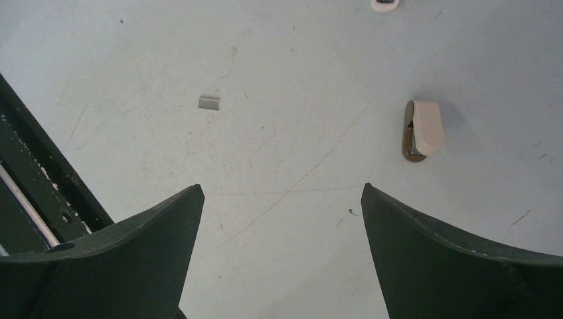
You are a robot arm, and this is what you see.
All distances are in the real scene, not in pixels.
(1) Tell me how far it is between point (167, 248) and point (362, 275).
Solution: roughly 0.286 m
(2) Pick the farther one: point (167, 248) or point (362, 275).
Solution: point (362, 275)
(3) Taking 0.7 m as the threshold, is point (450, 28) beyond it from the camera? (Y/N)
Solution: N
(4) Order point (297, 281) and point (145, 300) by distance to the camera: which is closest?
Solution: point (145, 300)
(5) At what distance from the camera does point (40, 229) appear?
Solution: roughly 0.388 m
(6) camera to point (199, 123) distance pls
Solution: roughly 0.355 m
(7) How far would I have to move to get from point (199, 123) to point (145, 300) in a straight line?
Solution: roughly 0.288 m
